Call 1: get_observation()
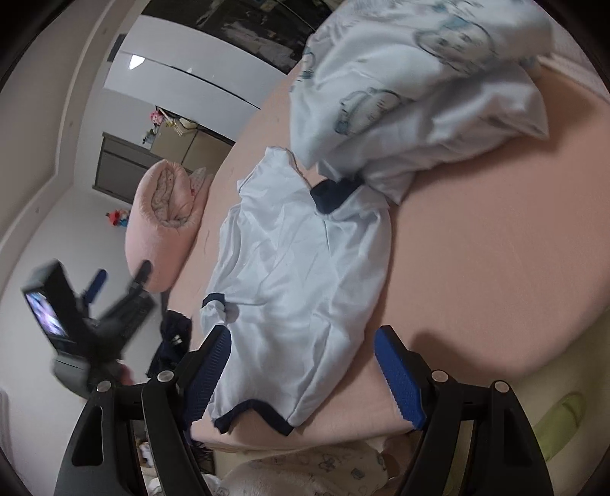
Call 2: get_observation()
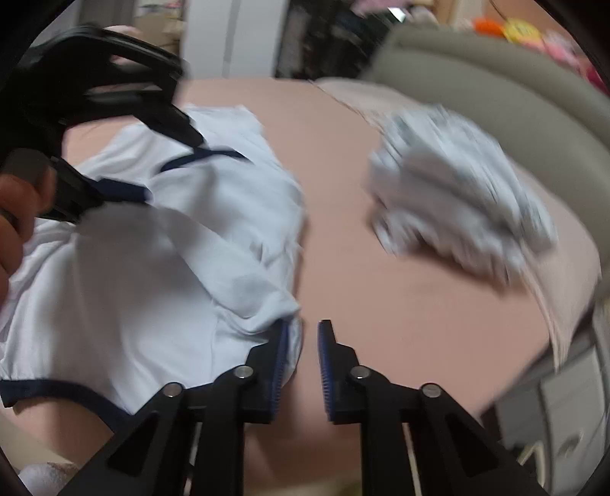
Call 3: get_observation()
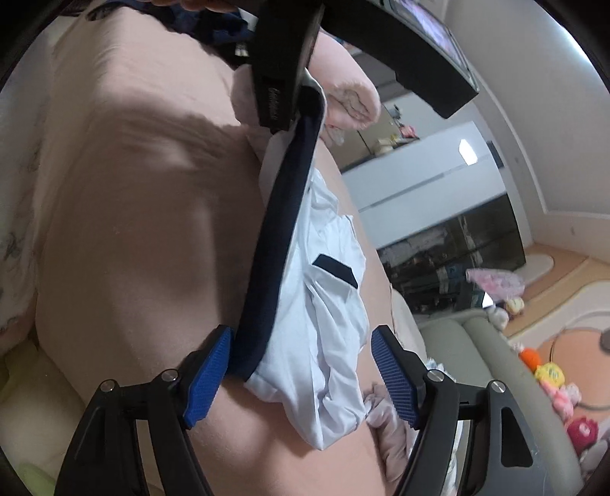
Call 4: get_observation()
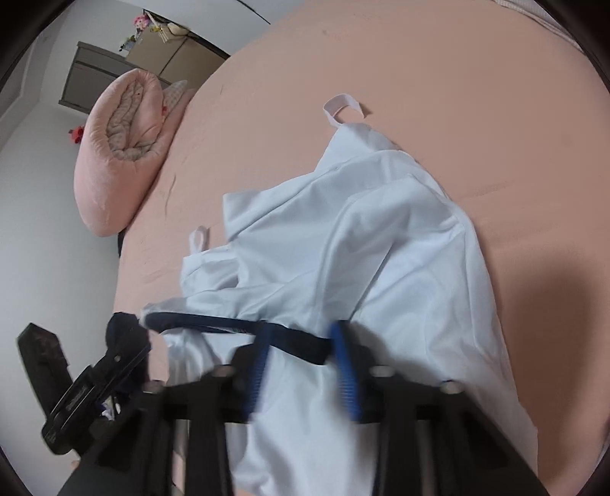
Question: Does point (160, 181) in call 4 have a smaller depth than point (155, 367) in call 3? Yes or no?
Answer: no

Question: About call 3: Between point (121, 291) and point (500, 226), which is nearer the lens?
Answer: point (121, 291)

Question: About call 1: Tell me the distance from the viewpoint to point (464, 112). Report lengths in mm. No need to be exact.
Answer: ~80 mm

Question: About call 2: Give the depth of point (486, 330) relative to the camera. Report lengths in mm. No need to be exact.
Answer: ~153 mm

